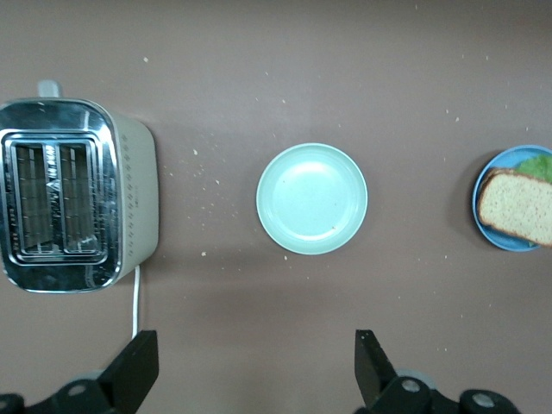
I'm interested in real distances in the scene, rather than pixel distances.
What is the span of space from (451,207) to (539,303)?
0.902 feet

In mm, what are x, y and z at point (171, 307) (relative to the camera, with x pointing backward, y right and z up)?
(-626, -202, -181)

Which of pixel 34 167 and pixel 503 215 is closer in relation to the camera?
pixel 34 167

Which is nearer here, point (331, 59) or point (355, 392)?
point (331, 59)

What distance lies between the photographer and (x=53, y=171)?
0.412m

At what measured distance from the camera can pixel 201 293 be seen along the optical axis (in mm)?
626

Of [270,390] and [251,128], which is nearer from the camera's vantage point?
[251,128]

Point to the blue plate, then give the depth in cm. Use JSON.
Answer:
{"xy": [505, 241], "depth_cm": 63.3}

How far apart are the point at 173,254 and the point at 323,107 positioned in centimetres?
38.3

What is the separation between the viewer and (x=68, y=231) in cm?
43.0

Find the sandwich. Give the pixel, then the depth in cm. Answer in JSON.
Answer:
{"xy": [517, 207], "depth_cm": 59.4}

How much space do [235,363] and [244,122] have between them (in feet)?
1.501

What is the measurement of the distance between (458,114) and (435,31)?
15.4 cm

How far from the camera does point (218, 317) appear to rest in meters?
0.633

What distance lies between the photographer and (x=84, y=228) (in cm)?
44.8

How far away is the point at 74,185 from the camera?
441mm

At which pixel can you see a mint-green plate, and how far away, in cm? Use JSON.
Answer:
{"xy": [311, 197], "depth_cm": 61.5}

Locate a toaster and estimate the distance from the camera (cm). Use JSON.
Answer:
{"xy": [73, 207], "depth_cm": 44.0}

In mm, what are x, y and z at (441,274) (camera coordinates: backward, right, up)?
(-649, 317, -124)

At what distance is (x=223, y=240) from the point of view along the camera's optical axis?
2.029ft

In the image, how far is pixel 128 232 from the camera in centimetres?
45.0
